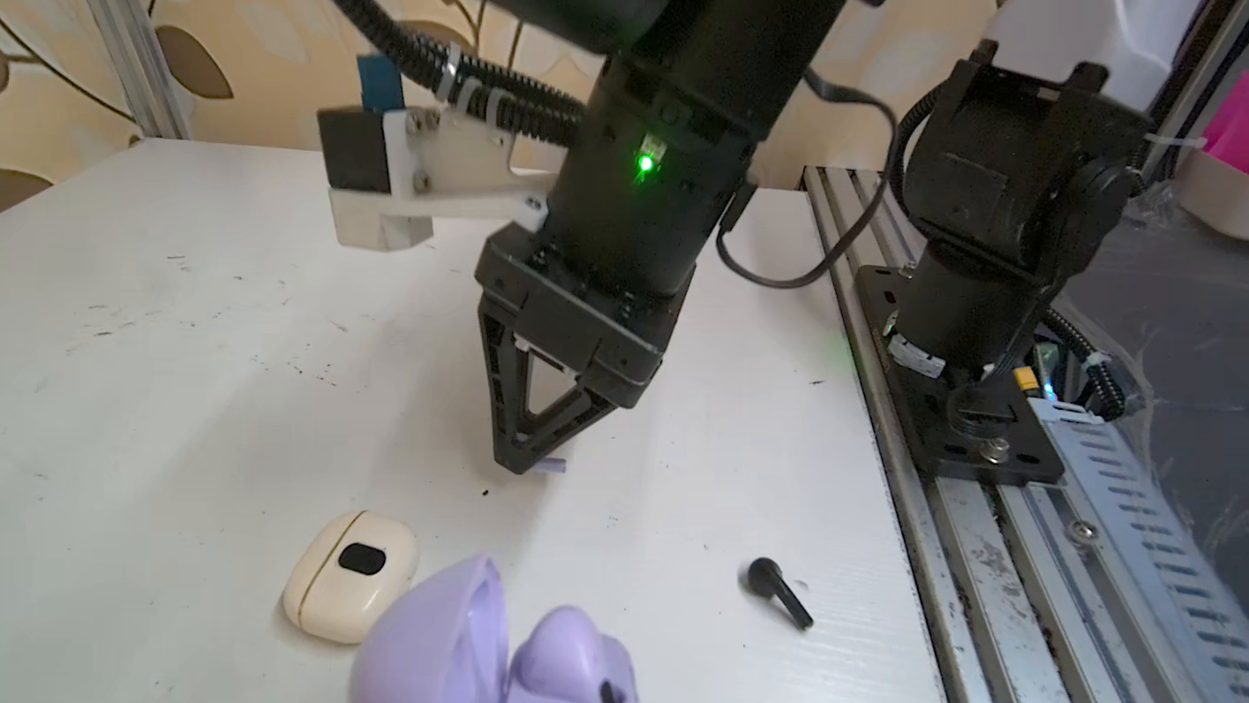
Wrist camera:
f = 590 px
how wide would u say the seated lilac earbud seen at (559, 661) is Approximately 1.2 centimeters
